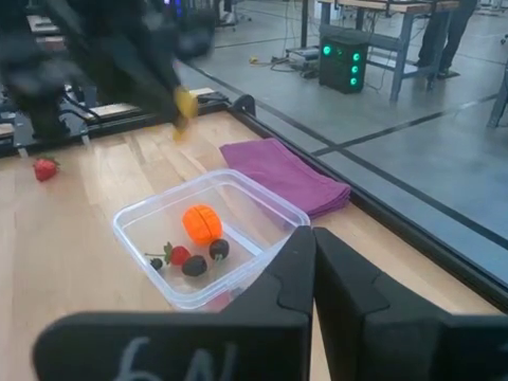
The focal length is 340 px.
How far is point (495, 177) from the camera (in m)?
2.23
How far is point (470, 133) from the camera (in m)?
2.77
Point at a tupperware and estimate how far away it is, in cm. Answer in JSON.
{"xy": [209, 254], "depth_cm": 41.7}
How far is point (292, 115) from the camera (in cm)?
303.8
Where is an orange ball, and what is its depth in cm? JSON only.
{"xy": [201, 223], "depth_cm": 41.0}
